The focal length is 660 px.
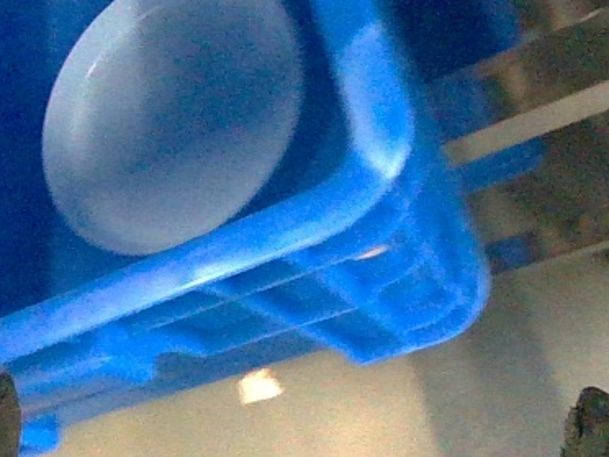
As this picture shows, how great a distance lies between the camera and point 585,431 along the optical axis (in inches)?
3.86

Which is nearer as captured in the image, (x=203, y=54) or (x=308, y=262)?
(x=308, y=262)

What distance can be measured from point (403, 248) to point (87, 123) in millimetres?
311

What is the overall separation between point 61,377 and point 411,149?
13.8 centimetres

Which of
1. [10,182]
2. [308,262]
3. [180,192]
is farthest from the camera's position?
[10,182]

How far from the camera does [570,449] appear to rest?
103 millimetres

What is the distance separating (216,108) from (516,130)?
175 mm

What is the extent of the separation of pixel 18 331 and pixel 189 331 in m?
0.06

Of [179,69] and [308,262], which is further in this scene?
[179,69]

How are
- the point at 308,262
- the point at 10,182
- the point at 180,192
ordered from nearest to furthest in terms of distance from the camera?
the point at 308,262, the point at 180,192, the point at 10,182

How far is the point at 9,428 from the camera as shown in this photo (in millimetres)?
89

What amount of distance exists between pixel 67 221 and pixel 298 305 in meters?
0.26

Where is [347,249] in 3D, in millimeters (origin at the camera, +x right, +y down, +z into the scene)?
(11, 6, 182)

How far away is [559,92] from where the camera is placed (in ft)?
1.10

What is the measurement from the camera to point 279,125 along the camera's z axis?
0.39 metres

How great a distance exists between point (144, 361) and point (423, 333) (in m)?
0.12

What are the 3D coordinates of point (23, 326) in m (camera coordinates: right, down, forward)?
(-0.092, 0.032, 0.205)

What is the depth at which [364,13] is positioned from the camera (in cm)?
18.4

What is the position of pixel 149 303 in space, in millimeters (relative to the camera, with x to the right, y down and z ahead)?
(-45, 22, 188)

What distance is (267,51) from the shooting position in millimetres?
406

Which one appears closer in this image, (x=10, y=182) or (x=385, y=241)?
(x=385, y=241)

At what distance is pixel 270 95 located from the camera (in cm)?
39.6

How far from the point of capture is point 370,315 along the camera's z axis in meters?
0.24
